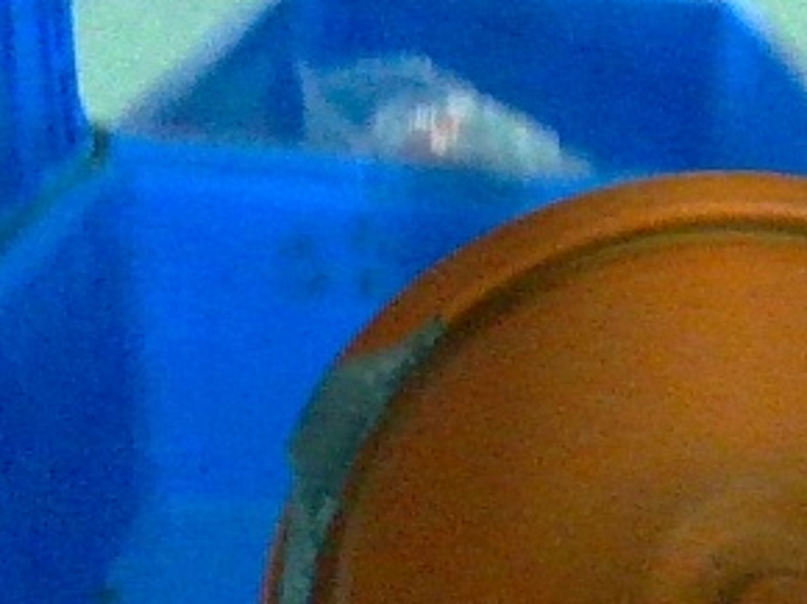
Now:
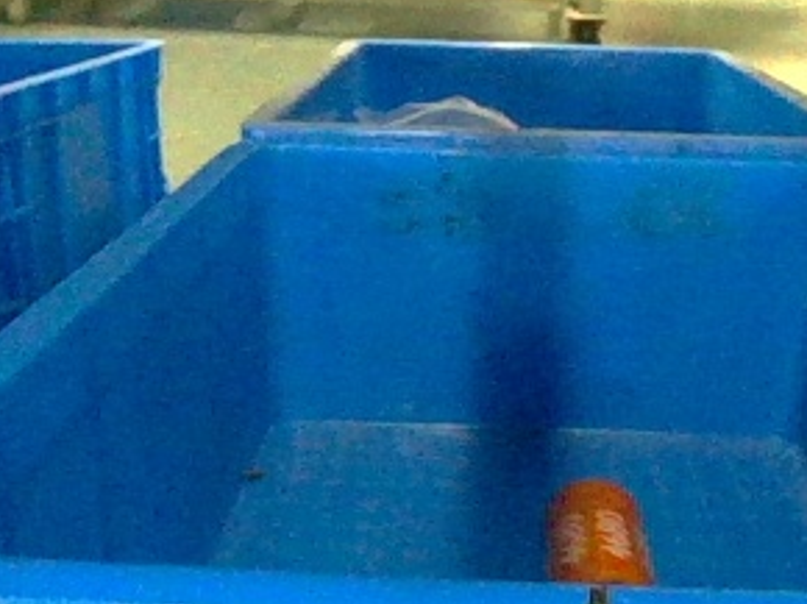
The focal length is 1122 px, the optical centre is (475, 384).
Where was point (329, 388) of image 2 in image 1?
[215, 467]
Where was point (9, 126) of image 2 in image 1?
out of view
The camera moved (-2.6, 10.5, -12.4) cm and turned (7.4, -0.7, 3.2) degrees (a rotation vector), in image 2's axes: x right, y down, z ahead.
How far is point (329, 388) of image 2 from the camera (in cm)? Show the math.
In image 1: (215, 467)
Lens distortion: small
Without the rotation = (215, 467) rotated by (-7.4, 0.7, -3.2) degrees = (234, 629)
Shift in y = 629 - 388 = 241 px
Pixels from centre = 629 - 384 = 245 px
Depth = (focal length · move down - pixels from centre · move ahead) / shift = (1122 · 10.5 - 245 · (-12.4)) / 241 = (11781 - (-3038)) / 241 = 14819 / 241 = 61.5 cm
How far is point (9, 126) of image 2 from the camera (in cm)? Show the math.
In image 1: out of view, so can't triangulate
Estimated depth ≈ 69.6 cm
